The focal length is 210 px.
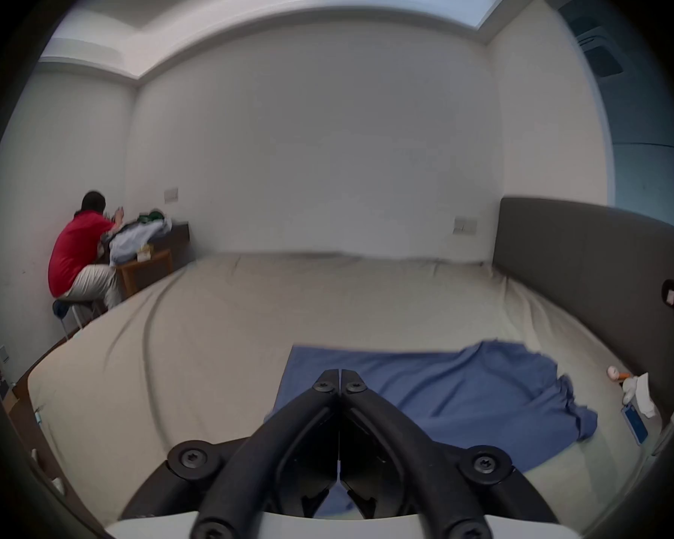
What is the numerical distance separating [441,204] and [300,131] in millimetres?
993

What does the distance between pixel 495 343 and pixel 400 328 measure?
0.891 feet

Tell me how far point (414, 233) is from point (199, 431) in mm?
1364

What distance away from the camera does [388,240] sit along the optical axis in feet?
4.30

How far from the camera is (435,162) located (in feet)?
3.72

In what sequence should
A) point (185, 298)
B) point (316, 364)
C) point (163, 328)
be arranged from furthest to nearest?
point (185, 298) → point (163, 328) → point (316, 364)

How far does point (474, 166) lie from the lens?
3.623 feet

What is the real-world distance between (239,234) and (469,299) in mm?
1420

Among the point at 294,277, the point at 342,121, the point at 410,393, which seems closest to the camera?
the point at 410,393

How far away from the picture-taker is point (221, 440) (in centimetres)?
23.8

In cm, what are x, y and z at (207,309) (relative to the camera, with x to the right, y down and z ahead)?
(-44.9, 13.5, 64.9)

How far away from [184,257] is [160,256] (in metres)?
0.49

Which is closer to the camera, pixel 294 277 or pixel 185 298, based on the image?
pixel 185 298

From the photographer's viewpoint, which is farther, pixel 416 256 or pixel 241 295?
pixel 416 256

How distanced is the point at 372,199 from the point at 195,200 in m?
1.29

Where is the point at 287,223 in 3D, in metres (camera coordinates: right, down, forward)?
(-0.320, -0.295, 1.337)

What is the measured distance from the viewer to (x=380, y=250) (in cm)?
133.9

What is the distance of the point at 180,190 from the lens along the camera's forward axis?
1314 mm

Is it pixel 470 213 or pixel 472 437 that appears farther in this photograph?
pixel 470 213

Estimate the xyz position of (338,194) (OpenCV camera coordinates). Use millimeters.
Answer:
(8, -458, 1256)

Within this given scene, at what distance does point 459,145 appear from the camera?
107.7 cm

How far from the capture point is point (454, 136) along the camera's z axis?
1.06m

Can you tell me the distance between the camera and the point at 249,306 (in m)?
0.69
